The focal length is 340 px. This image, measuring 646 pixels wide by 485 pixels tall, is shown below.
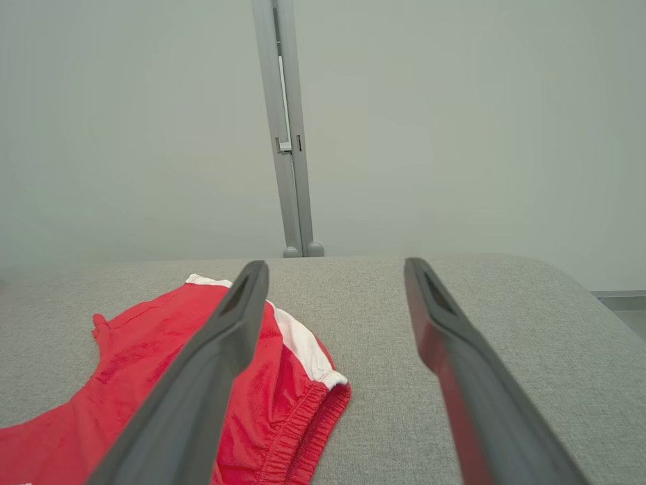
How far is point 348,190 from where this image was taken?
0.76 metres

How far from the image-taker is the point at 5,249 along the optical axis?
87.1 cm

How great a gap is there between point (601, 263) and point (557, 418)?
0.71 meters

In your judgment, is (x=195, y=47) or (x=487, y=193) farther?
(x=487, y=193)

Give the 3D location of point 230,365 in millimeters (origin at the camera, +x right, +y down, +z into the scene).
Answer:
(-21, 28, 78)

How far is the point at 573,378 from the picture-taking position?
11.26 inches

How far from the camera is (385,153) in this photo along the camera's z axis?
71.4 centimetres

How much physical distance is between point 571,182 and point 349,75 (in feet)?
1.67

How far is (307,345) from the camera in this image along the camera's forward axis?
1.009ft

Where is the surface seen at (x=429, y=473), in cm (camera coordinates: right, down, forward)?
(7.2, 15.4, 22.6)

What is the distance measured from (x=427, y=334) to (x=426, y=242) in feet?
2.44

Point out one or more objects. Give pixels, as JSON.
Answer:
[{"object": "garment", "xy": [143, 383]}]

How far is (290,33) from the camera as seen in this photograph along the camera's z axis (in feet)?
2.07

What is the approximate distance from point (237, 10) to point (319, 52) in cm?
16.5

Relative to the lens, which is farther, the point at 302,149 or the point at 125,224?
the point at 125,224

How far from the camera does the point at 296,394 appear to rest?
0.876 feet

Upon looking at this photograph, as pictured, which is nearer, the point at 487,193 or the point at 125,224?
the point at 487,193

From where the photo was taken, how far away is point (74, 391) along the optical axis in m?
0.30
